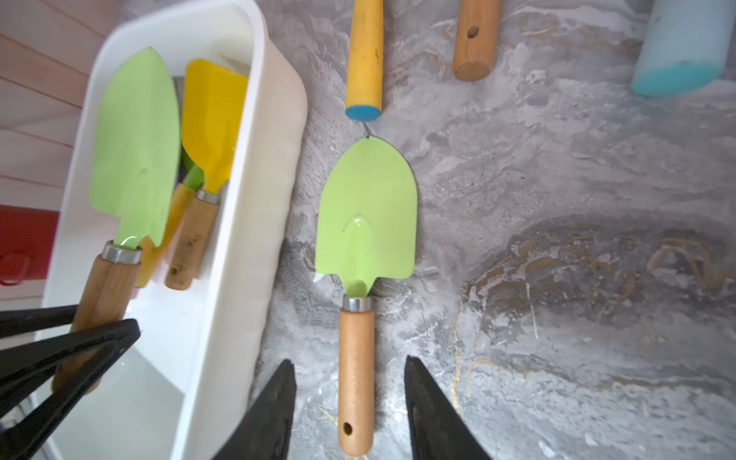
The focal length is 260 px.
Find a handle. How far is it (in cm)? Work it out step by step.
Position in the image: (479, 20)
Edges: (456, 36), (496, 42)
Apparent size = √((496 − 456)² + (42 − 36)²) = 40 px
Physical size ≈ 2.2 cm
Depth = focal length × physical size ÷ apparent size = 260 × 2.2 ÷ 40 = 14.3 cm
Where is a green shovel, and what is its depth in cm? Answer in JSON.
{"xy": [366, 225], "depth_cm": 17.1}
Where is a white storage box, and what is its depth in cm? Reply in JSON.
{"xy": [167, 404], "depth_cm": 25.1}
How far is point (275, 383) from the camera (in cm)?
8.1
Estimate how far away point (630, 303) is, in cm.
12.1
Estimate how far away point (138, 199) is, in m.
0.173
